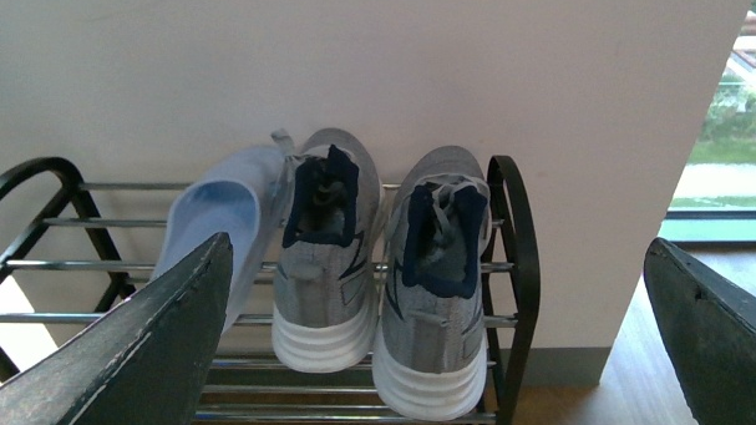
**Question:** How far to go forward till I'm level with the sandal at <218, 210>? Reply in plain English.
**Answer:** In the pointing direction, the distance still to close between the jaws and the sandal at <218, 210> is 0.251 m.

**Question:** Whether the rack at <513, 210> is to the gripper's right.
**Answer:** Yes.

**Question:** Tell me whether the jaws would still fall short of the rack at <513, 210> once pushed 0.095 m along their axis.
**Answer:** Yes.

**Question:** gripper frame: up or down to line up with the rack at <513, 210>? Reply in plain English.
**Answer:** For pointing at the rack at <513, 210>, the required vertical shift in the gripper's frame is down.

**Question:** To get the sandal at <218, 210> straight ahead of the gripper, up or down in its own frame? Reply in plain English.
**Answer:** In the gripper's own frame, pointing straight at the sandal at <218, 210> requires the gripper to move down.

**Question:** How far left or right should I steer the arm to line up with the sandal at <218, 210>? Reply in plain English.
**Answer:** Centering the tool tip on the sandal at <218, 210> calls for a sideways translation of 0.159 m to the left.

